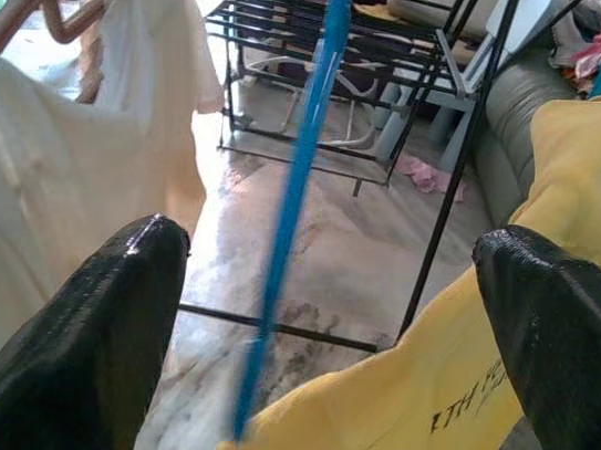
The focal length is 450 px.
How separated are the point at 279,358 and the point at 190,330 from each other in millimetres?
195

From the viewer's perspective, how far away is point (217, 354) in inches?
35.94

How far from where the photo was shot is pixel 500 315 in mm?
90

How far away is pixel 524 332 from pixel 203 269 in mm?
1052

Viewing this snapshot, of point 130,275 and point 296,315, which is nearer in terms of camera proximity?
point 130,275

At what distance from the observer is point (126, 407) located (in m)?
0.07

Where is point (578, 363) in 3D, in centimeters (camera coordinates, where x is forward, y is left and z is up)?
(6.6, -4.1, -2.1)

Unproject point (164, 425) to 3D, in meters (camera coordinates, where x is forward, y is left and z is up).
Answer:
(0.801, 0.243, -0.357)

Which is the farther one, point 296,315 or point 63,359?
point 296,315

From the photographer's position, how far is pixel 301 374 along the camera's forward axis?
3.031 feet

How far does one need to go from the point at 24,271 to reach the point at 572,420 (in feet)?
0.87

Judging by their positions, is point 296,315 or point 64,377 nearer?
point 64,377

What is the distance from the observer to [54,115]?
26.9 cm

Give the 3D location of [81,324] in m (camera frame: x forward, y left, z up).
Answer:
(0.061, 0.030, -0.014)

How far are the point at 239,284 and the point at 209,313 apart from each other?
0.403ft

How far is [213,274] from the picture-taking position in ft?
3.54

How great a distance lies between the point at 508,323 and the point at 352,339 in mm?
958

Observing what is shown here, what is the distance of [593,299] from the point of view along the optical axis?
0.216 ft

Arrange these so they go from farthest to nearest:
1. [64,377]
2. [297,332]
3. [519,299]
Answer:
[297,332] > [519,299] > [64,377]

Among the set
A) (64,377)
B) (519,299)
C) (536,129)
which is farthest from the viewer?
(536,129)

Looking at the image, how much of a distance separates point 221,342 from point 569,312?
918mm

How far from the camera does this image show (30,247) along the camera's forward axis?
0.853ft

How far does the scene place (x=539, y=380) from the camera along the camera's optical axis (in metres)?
0.08
